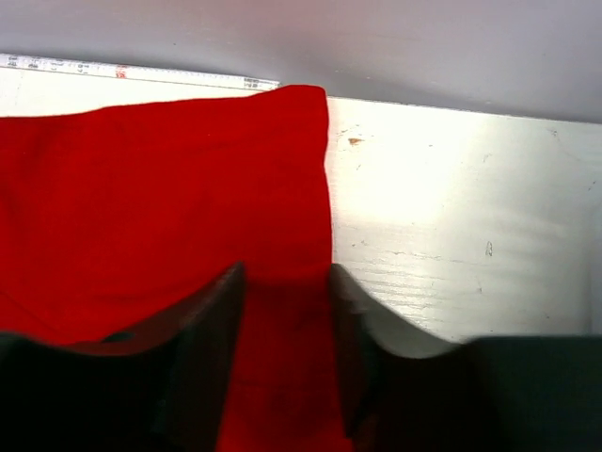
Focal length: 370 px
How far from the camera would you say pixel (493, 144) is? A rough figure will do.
0.18 meters
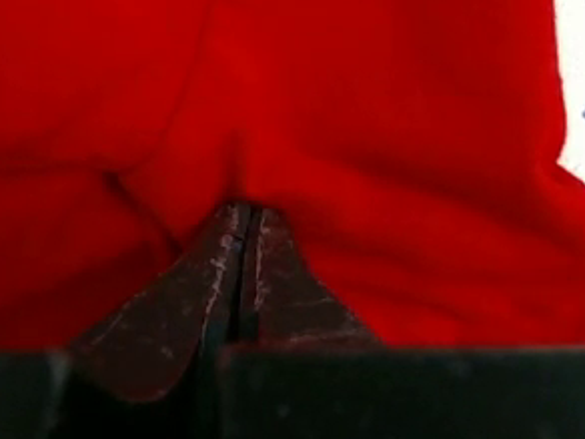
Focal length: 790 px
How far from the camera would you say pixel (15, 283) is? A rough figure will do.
0.13 meters
